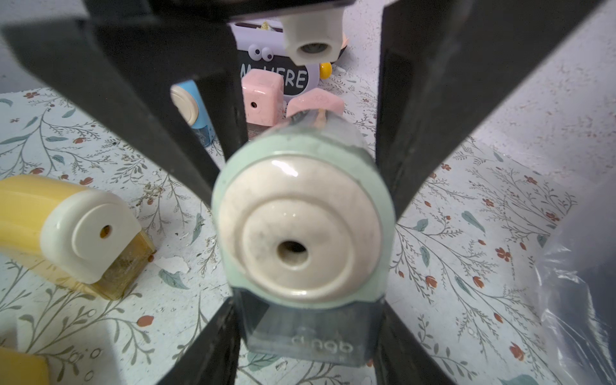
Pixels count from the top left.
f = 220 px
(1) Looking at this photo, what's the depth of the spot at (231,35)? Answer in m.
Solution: Roughly 0.089 m from the viewpoint.
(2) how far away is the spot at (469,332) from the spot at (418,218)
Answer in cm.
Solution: The distance is about 11.8 cm.
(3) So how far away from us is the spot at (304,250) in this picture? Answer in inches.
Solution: The spot at (304,250) sits about 2.4 in away.
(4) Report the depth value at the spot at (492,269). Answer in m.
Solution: Maybe 0.240 m.
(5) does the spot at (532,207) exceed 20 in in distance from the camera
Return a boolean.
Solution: false
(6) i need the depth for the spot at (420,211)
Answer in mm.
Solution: The depth is 281 mm.
